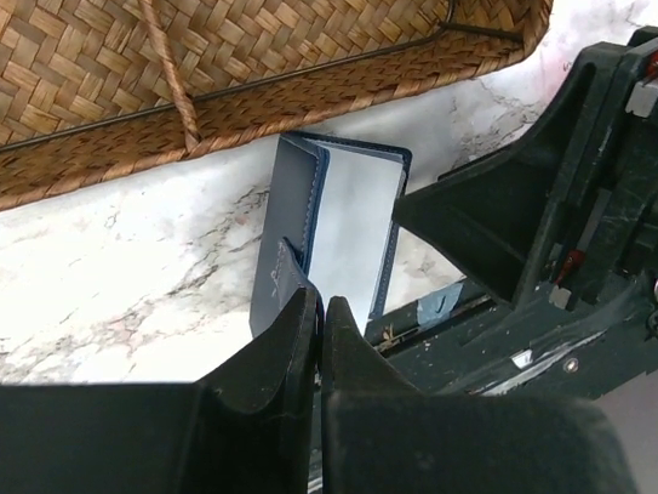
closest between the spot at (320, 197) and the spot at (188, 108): spot at (188, 108)
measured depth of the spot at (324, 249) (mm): 238
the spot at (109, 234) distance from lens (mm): 241
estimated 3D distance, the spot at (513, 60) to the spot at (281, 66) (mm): 111
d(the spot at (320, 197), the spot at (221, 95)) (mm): 74
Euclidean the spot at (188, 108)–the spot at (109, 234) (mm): 109
